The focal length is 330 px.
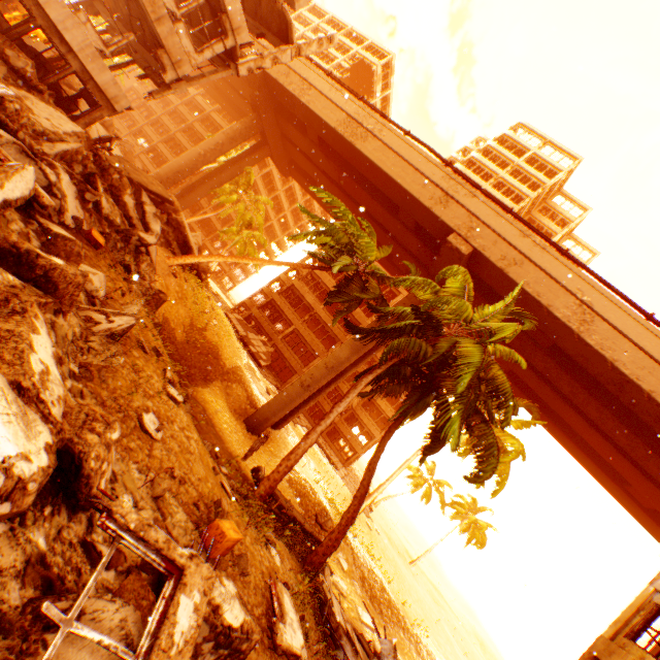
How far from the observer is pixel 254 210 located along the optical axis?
117 ft

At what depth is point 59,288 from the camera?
471 centimetres

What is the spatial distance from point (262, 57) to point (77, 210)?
13175 mm

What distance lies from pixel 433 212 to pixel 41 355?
70.8 feet

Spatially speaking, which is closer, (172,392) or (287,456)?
(172,392)

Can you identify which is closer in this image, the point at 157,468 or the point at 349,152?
the point at 157,468

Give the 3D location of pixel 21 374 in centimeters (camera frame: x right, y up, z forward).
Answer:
(-280, -41, 299)

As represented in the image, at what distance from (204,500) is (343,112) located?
89.7 ft

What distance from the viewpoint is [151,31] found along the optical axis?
45.7ft

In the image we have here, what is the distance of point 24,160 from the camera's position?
667 cm

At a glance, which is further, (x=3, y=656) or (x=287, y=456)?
(x=287, y=456)

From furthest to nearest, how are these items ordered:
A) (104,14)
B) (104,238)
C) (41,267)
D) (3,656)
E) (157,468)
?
(104,14), (104,238), (157,468), (41,267), (3,656)

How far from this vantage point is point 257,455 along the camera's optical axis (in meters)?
19.5

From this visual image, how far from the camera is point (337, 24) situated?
54094 millimetres

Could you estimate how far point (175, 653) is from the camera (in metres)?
2.91

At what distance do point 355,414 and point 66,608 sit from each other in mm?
42375

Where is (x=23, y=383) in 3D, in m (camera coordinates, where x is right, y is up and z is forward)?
(-2.77, -0.48, 2.98)

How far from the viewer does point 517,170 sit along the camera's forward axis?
142 ft

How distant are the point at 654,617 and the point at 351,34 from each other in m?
72.0

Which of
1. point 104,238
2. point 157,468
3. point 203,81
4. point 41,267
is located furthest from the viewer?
point 203,81

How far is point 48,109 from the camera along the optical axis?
9.98 meters

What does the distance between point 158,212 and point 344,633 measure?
14.7 meters

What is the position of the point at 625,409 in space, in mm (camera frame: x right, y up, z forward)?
(17081, -4620, 19078)
